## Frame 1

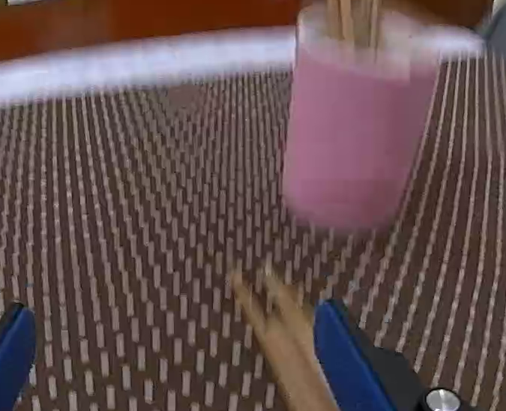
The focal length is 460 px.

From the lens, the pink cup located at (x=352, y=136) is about 23 centimeters away.
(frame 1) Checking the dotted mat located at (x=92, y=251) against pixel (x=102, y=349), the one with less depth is pixel (x=102, y=349).
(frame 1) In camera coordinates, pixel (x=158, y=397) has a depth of 19 centimeters.
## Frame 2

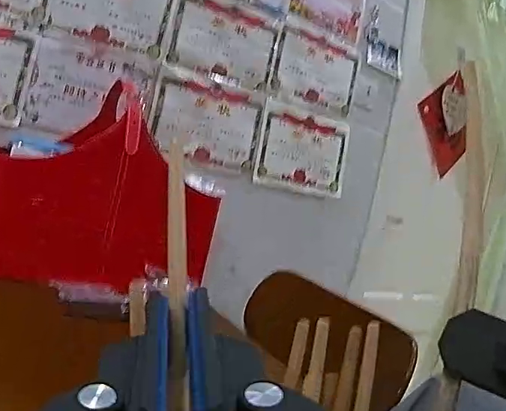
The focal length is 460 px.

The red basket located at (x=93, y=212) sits 73 centimeters from the camera.
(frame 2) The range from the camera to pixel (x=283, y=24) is 108 centimeters.
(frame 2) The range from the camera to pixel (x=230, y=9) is 100 centimeters.
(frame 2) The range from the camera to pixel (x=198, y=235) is 84 centimeters.
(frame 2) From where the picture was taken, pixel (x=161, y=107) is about 96 centimeters away.
